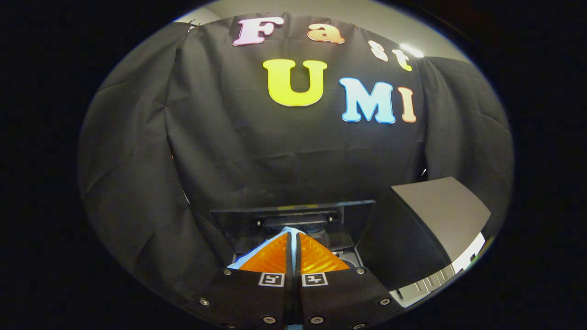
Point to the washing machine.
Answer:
[348, 220]

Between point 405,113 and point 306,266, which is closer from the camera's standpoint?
point 306,266

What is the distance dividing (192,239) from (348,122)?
1.08 metres

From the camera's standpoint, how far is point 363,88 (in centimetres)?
67.1

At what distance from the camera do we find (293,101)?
0.66 m

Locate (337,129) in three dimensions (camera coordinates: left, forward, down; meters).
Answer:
(-0.214, 0.759, -0.260)

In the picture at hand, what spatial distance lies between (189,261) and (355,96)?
132.7 cm

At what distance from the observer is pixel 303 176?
0.82 m

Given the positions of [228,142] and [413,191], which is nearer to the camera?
[413,191]

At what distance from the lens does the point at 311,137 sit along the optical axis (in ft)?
2.47

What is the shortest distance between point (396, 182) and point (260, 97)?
1.11 m

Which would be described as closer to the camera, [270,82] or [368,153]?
[270,82]

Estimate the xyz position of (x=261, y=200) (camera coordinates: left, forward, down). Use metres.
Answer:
(0.194, 0.786, 0.180)

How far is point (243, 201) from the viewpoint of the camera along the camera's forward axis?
29.19 inches

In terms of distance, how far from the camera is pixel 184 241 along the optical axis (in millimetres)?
472

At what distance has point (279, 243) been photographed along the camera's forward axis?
117 mm

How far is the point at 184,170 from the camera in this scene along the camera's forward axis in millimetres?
533

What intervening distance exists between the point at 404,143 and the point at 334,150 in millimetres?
555
